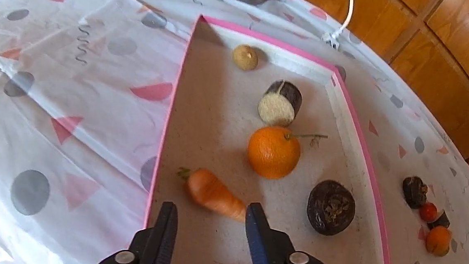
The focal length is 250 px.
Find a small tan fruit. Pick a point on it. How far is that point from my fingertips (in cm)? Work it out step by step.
Where the fingertips would meet: at (209, 208), depth ≈ 13.1 cm
Small tan fruit: at (245, 57), depth ≈ 23.5 cm
Forward = object depth − fingertip depth = 23.5 − 13.1 = 10.4 cm
Right of the fingertips ≈ 3.5 cm
Down from the fingertips ≈ -11.6 cm
Straight-line distance = √(forward² + right² + down²) = √(10.4² + 3.5² + (-11.6)²) = 16.0 cm
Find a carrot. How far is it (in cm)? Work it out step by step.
Position in the image: (212, 192)
Opposite edges: (184, 168), (238, 220)
Size in pixels = √((238 − 184)² + (220 − 168)²) = 75 px
True size ≈ 4.8 cm
Depth = focal length × true size ÷ size in pixels = 250 × 4.8 ÷ 75 = 16.0 cm
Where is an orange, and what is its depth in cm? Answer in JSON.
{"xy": [274, 152], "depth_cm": 16.4}
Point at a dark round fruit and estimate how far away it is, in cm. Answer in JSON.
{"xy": [332, 206], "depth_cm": 16.2}
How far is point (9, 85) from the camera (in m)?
0.156
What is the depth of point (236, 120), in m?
0.207
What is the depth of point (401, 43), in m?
0.365
